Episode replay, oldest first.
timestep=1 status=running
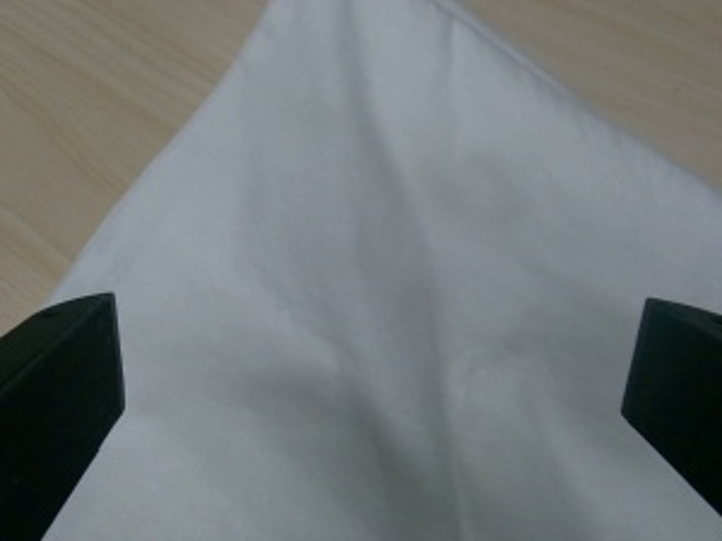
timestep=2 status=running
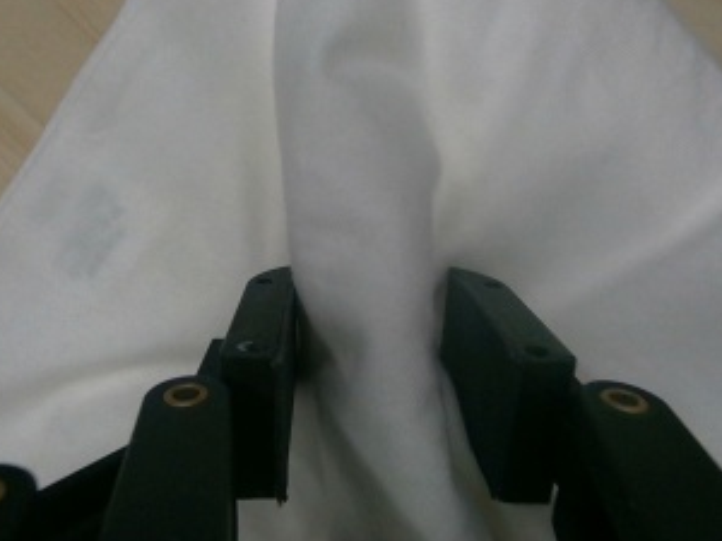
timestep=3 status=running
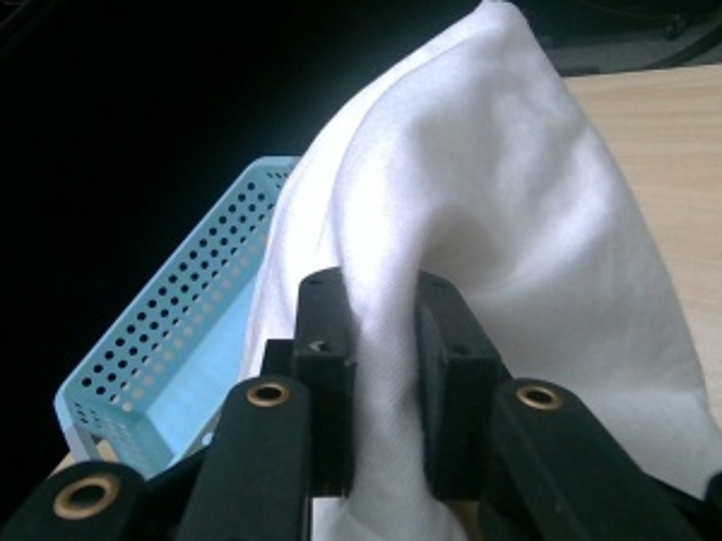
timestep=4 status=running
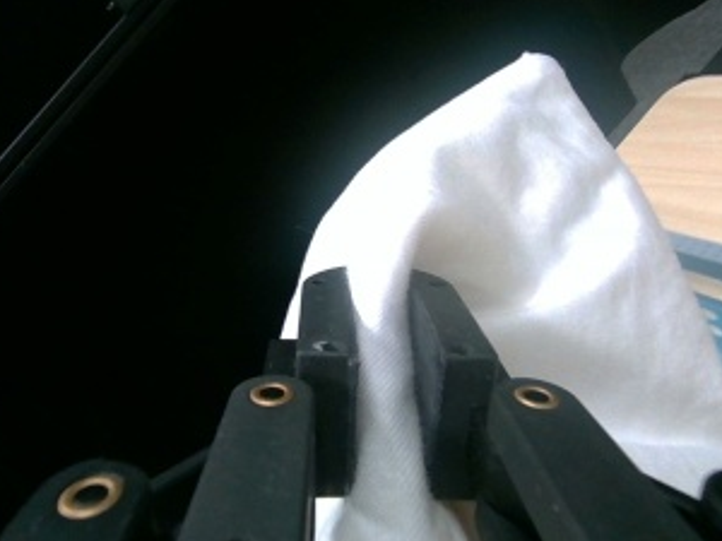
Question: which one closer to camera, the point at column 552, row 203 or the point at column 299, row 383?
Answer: the point at column 299, row 383

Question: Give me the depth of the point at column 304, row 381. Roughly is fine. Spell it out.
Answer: seven centimetres

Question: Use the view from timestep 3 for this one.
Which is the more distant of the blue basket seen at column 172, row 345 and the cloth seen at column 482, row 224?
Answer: the blue basket

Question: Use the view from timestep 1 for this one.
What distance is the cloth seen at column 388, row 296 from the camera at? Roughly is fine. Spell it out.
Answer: fourteen centimetres

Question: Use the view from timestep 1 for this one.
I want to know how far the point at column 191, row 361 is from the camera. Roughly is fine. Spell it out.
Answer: fourteen centimetres

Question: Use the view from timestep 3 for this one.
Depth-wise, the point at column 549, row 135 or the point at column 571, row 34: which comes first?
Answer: the point at column 549, row 135

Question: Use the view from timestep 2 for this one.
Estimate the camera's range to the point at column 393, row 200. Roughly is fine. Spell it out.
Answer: ten centimetres

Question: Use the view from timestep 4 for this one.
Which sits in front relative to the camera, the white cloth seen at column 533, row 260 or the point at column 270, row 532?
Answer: the point at column 270, row 532

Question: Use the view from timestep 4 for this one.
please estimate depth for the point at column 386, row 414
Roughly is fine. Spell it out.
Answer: eight centimetres

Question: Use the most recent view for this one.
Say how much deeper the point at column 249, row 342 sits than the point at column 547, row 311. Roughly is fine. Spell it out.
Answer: eighty-four centimetres

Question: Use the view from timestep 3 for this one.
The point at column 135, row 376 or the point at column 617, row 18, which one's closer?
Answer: the point at column 135, row 376

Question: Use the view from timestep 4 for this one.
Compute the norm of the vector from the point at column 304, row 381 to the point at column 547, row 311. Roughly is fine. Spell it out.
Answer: six centimetres

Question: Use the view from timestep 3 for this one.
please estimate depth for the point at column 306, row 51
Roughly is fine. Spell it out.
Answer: one hundred twenty centimetres

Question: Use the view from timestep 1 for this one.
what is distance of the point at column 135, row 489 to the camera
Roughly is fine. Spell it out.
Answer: thirteen centimetres

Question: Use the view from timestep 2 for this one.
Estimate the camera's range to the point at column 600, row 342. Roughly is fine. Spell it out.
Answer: eleven centimetres

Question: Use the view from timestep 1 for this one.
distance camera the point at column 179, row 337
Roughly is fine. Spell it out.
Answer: fourteen centimetres

